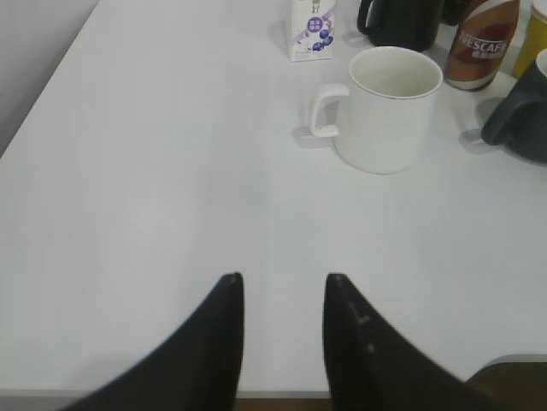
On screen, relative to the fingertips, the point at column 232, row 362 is lower.
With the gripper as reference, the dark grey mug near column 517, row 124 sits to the right.
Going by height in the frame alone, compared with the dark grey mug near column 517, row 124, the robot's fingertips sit lower.
